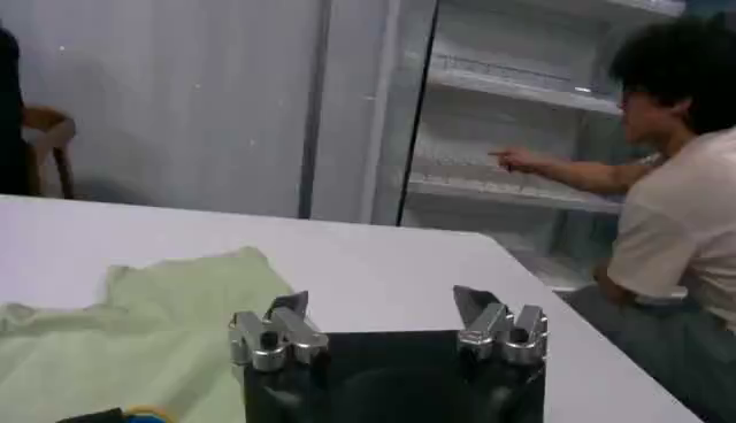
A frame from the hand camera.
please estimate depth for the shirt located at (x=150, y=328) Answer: approximately 13.4 in
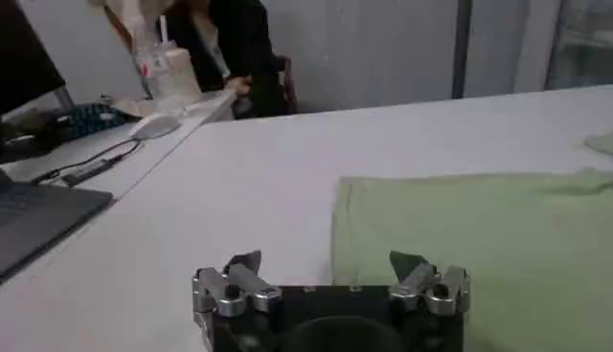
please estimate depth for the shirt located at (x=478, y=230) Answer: approximately 12.0 in
